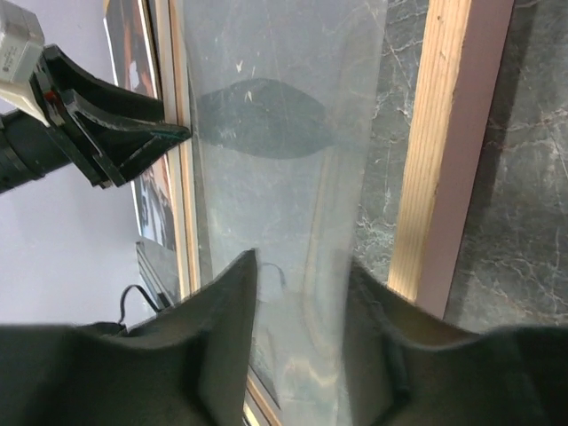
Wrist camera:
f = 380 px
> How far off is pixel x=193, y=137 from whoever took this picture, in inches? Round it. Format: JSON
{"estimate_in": 15}
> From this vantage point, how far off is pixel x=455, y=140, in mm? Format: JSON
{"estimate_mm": 122}
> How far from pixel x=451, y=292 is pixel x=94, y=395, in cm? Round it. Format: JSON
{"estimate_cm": 14}
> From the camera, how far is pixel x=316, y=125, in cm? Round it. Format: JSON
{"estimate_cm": 21}
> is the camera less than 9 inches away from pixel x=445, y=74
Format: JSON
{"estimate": true}
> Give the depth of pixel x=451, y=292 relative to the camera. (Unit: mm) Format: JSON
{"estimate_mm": 150}
